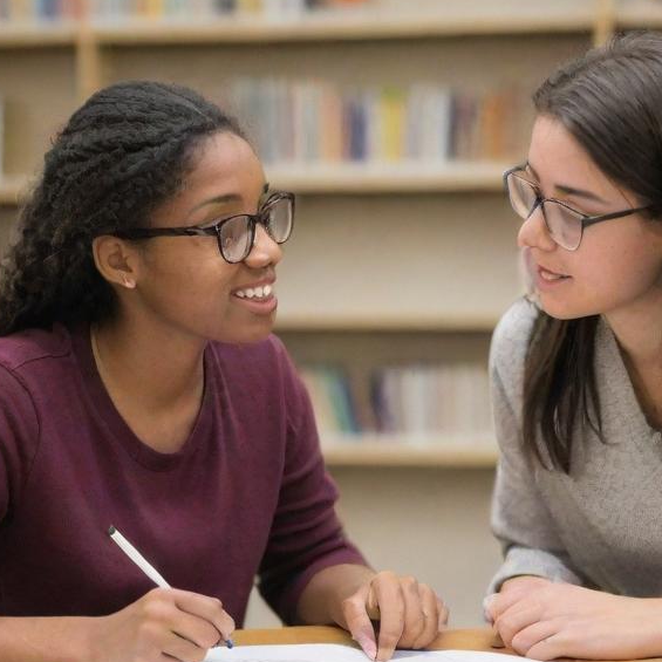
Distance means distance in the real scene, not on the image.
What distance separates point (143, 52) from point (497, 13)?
105 centimetres

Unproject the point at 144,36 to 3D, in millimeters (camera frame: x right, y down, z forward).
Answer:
(-521, -826, 4149)

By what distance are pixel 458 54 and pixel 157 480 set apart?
2.71 meters

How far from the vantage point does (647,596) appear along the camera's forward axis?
5.60 ft

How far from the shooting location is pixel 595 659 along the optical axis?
138cm

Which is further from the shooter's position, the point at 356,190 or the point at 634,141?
the point at 356,190

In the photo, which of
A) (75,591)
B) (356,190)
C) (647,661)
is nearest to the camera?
(647,661)

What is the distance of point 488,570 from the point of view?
4.24 m

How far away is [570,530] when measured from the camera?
176 cm

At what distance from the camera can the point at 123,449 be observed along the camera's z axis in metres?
1.69

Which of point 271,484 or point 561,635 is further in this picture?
point 271,484

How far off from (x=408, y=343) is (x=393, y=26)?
0.91 metres

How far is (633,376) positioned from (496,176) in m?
2.27

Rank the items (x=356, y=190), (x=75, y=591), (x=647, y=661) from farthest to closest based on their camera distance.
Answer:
(x=356, y=190) → (x=75, y=591) → (x=647, y=661)

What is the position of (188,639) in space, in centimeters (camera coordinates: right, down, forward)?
(-13, 28, 132)

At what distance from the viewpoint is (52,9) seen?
427 centimetres

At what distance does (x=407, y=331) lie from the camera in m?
4.25

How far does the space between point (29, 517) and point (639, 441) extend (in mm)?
701

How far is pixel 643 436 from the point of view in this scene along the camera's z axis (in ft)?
5.53

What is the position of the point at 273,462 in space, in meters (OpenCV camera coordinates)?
(-0.07, 0.17, 1.85)

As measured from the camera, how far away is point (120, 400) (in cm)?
172

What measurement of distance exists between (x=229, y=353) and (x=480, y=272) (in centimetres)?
240

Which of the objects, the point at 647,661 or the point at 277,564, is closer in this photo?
the point at 647,661
